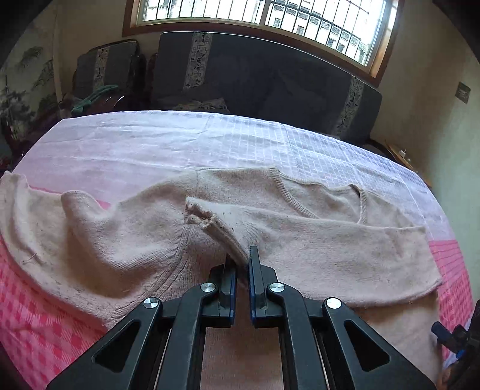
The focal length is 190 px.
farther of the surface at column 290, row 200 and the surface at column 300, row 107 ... The surface at column 300, row 107
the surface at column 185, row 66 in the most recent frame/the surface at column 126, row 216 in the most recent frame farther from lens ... The surface at column 185, row 66 in the most recent frame
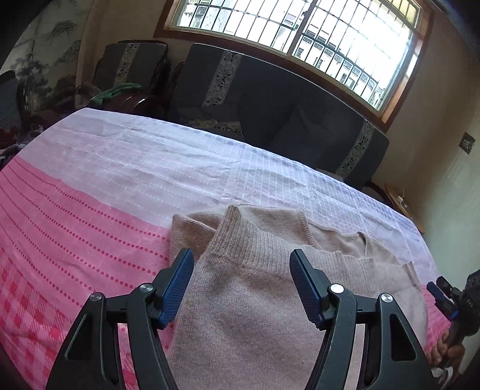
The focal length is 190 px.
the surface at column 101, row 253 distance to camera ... 14 cm
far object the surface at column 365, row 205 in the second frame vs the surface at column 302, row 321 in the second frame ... The surface at column 365, row 205 in the second frame
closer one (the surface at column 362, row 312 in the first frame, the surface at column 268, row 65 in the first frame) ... The surface at column 362, row 312 in the first frame
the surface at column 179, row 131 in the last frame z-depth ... 34 cm
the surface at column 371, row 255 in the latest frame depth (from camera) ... 27 cm
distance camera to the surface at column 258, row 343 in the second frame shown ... 12 cm
